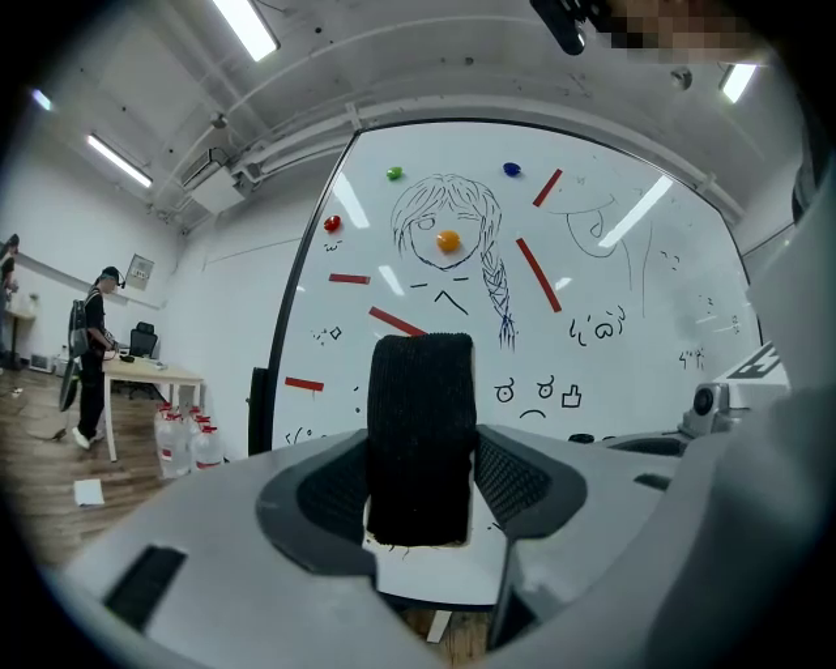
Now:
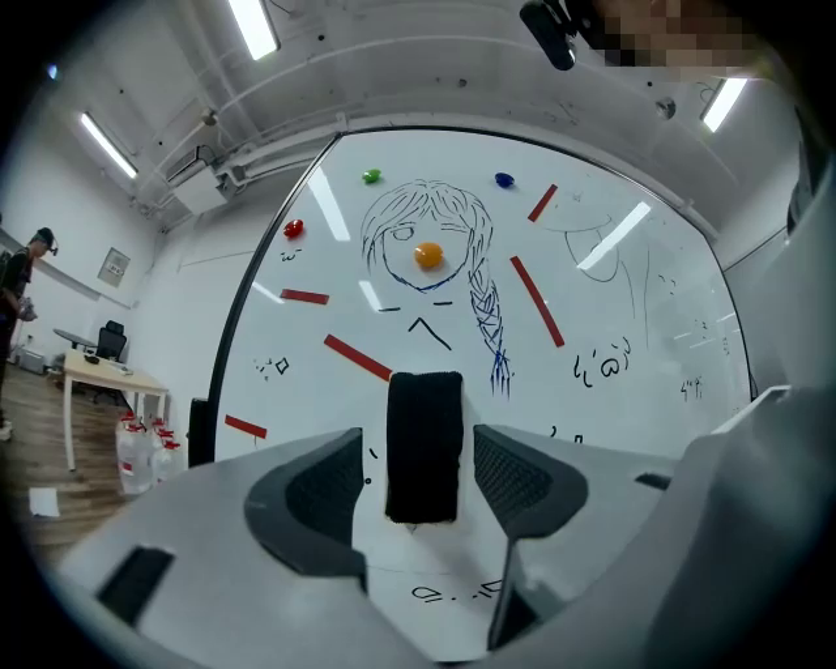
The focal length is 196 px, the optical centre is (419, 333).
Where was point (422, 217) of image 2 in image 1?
[441, 208]
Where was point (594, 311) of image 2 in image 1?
[591, 283]
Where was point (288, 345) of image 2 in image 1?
[338, 317]
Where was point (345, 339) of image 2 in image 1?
[386, 309]
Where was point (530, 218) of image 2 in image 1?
[535, 203]
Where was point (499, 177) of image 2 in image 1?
[507, 166]
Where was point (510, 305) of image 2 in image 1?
[515, 278]
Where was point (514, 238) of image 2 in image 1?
[519, 222]
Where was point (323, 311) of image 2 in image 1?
[365, 289]
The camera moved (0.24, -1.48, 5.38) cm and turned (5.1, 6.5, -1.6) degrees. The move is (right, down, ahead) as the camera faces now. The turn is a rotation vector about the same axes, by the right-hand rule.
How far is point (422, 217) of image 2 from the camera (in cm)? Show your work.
Match in image 1: (441, 208)
Lens distortion: too large to triangulate
Estimated depth ~ 21.8 cm
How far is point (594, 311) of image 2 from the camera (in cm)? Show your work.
Match in image 1: (591, 283)
Lens distortion: too large to triangulate
Estimated depth ~ 17.6 cm
